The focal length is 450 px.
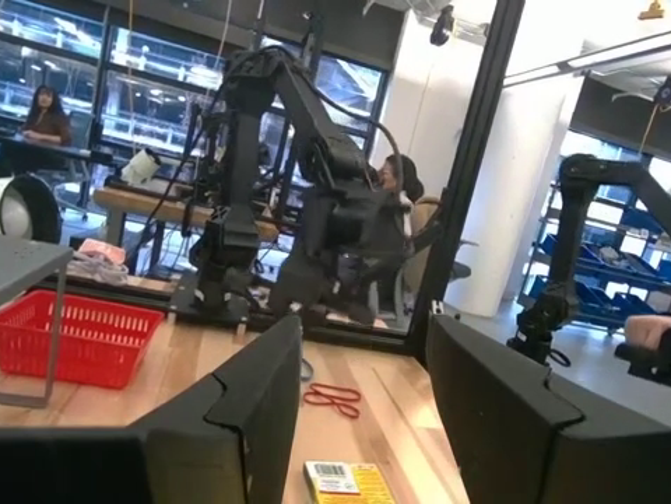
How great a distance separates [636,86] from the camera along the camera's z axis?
4.106 meters

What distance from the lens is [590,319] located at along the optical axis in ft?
16.370

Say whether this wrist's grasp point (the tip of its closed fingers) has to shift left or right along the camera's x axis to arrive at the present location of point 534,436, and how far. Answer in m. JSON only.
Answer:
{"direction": "right", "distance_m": 0.019}

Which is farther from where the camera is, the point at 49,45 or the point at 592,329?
the point at 592,329

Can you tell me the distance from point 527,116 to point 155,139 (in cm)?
304.7

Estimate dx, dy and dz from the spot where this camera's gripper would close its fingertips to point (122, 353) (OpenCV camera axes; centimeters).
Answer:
(-22.7, 8.4, 34.8)

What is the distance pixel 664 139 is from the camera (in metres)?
4.295

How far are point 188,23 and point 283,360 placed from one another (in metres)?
4.114

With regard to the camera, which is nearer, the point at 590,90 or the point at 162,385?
the point at 162,385

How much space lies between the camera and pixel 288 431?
87 mm

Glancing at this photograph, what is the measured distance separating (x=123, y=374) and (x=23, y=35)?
412.9 cm

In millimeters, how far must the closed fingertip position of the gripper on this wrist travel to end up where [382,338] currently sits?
702

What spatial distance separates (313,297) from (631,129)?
485.2 cm

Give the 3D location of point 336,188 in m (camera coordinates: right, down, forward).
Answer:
(0.000, -0.070, 0.499)

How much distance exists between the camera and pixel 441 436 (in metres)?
0.549

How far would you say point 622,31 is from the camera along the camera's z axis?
311.7 centimetres

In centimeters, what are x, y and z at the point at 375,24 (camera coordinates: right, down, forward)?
(35.6, -205.1, 409.6)

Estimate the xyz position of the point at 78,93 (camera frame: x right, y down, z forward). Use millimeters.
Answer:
(-2035, -1257, 3538)

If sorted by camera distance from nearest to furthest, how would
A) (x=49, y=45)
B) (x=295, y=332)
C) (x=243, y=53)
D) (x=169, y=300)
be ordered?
(x=295, y=332)
(x=243, y=53)
(x=169, y=300)
(x=49, y=45)

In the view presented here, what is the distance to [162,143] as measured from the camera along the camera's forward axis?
11.877 feet

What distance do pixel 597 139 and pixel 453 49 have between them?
1.600m

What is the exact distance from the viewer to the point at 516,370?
7.5 cm

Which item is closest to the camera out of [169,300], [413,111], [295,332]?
[295,332]

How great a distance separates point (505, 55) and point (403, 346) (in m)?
0.507

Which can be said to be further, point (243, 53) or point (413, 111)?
point (413, 111)

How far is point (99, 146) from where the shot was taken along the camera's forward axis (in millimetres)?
3573

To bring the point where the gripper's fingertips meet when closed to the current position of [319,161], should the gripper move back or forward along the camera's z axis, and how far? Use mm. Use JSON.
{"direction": "forward", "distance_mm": 407}
